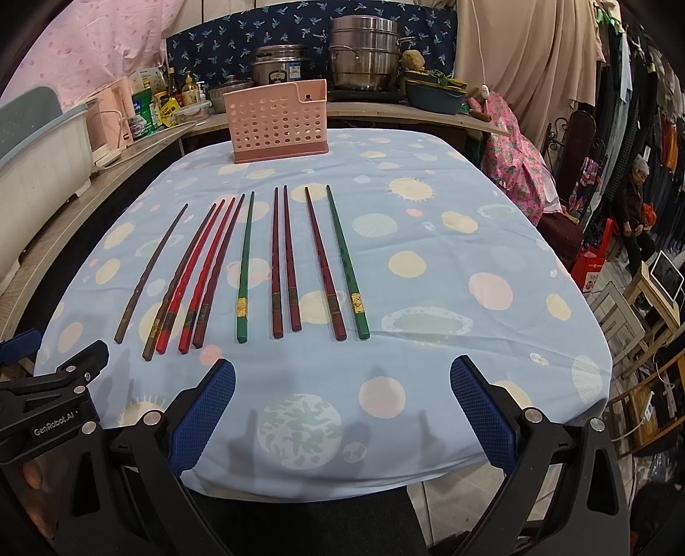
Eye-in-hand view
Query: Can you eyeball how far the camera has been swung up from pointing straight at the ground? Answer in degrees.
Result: 44 degrees
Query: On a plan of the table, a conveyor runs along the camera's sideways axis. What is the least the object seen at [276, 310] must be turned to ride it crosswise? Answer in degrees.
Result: 10 degrees
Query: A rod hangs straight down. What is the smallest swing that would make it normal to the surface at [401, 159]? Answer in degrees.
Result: 0 degrees
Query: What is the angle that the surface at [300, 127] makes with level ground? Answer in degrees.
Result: 90 degrees
